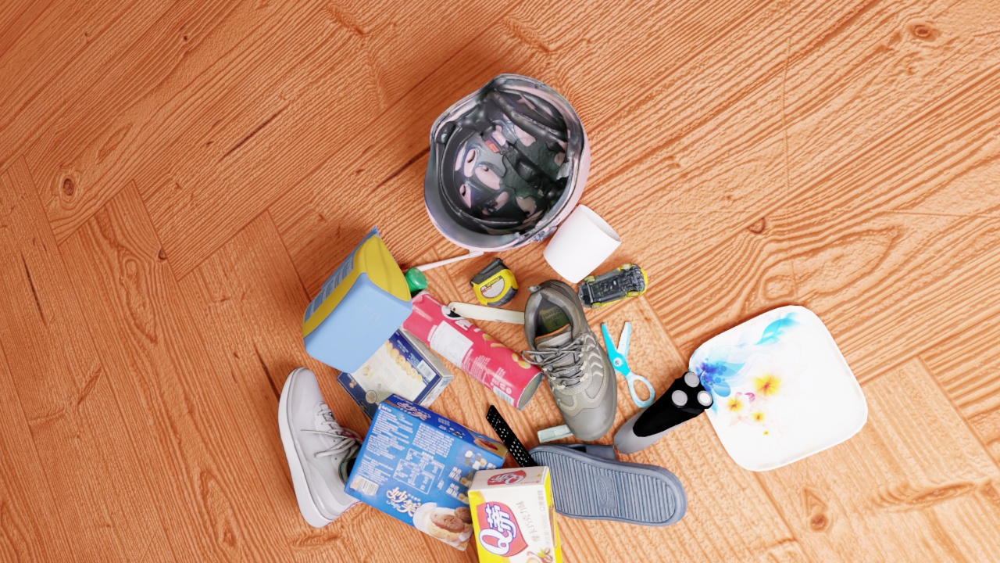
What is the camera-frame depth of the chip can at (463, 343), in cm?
109.6
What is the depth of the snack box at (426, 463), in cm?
108.5
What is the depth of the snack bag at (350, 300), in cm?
113.6
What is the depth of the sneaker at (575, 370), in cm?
98.5
